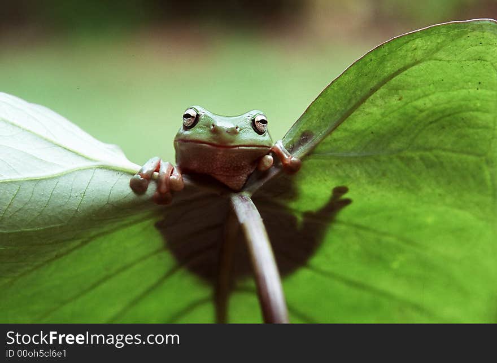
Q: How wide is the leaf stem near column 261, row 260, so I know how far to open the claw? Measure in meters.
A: 0.006
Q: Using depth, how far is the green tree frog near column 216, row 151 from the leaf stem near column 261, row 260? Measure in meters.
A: 0.047
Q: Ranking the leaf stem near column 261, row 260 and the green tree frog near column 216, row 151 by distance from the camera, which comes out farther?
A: green tree frog
